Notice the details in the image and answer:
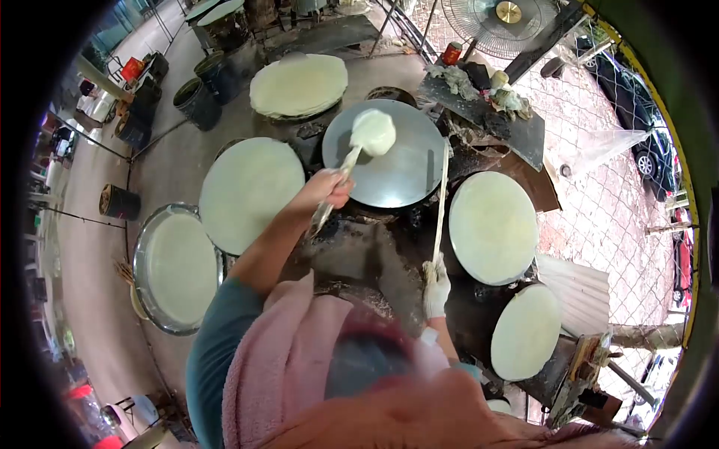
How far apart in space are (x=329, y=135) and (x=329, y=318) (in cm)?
55.2

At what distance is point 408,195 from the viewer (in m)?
0.67

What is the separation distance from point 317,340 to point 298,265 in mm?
1229

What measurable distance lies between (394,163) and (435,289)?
379 mm

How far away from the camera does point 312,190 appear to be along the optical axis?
14.81 inches

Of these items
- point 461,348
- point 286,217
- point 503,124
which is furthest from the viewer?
point 461,348

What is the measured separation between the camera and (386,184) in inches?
26.13

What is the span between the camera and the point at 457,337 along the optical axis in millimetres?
952

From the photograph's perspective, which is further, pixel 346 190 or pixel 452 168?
pixel 452 168

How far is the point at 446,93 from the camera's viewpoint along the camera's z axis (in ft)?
2.38

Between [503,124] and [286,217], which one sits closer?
[286,217]

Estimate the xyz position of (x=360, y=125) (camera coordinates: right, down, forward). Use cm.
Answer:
(-3.6, -25.1, 46.5)

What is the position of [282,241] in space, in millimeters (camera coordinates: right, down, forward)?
(-166, 4, 383)

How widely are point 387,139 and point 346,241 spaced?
956mm

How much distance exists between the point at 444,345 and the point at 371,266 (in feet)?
3.02

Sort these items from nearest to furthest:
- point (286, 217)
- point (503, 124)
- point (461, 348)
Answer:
point (286, 217) < point (503, 124) < point (461, 348)

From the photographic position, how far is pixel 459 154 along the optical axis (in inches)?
36.29

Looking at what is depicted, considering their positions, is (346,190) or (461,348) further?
(461,348)

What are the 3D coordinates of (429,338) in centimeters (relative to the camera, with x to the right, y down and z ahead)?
(6.6, 12.3, 26.3)

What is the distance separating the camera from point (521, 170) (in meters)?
1.38

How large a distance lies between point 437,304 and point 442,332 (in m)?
0.07

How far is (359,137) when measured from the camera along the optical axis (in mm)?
466

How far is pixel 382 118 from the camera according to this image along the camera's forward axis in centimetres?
47.0
